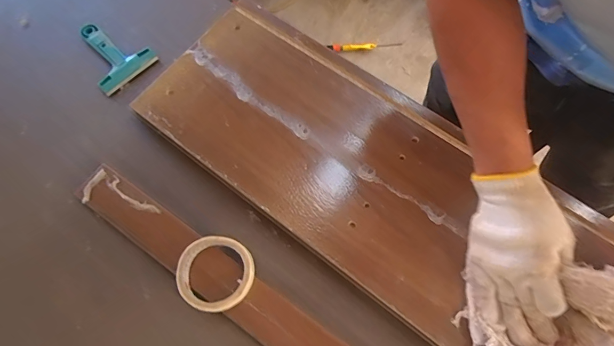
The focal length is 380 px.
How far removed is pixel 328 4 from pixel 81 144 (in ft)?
3.67

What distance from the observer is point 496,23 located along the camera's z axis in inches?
14.64

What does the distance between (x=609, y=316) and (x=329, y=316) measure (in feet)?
1.00

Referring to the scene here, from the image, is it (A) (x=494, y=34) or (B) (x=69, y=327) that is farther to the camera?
(B) (x=69, y=327)

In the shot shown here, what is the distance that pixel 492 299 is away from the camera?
1.364 feet

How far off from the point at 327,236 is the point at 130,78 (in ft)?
1.35

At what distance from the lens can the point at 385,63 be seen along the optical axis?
1.35 m

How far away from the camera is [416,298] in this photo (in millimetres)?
446

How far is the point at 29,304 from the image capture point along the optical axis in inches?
22.38

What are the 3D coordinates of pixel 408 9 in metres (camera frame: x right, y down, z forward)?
(0.393, -0.626, 1.434)

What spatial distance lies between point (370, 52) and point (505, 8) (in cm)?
102.5

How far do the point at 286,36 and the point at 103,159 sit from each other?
13.23 inches

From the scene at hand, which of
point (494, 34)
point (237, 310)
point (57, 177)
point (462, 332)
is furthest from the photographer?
point (57, 177)

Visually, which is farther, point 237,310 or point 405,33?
point 405,33

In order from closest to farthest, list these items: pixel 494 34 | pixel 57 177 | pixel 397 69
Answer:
pixel 494 34 < pixel 57 177 < pixel 397 69

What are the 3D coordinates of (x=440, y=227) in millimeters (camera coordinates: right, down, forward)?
(167, 68, 469)

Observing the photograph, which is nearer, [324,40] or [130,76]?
[130,76]

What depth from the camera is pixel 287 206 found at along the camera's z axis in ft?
1.62

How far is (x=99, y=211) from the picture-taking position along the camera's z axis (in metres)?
0.56

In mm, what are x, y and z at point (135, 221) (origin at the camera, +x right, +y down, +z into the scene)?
(-238, 68, 549)

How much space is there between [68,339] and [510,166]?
583mm

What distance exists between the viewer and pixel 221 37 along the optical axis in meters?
0.59

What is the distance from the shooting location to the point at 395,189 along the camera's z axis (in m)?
0.49
